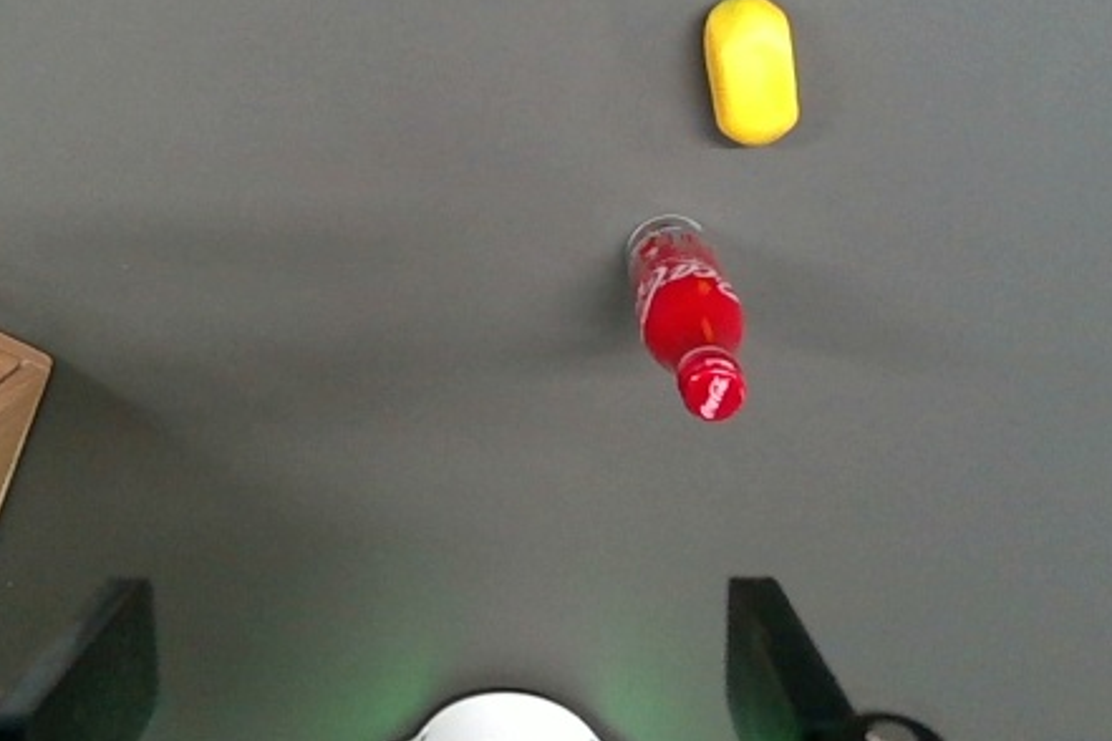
Input: Quick check: width of the cap seen at (712, 381) in cm? Tell me briefly.
Output: I'd put it at 2.8 centimeters.
Input: Could you tell me how far apart the cap seen at (712, 381) and the red bottle seen at (689, 311) really are in cm? Tell me briefly.
Output: roughly 5.2 centimeters
